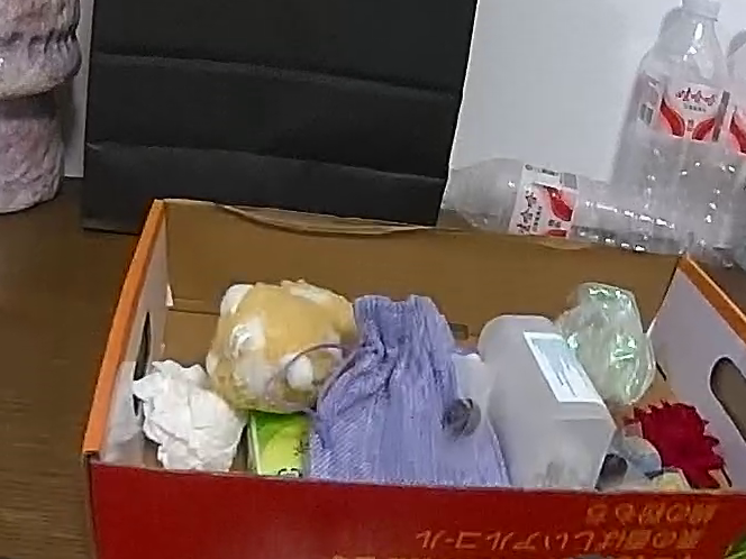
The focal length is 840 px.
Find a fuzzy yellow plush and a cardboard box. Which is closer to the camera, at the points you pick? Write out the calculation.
Fuzzy yellow plush: pixel (285, 339), depth: about 35.3 cm
Cardboard box: pixel (173, 537), depth: about 29.5 cm
Compare the depths: 29.5 < 35.3
Answer: cardboard box
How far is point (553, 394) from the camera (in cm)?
35.0
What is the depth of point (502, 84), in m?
0.659
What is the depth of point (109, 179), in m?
0.572
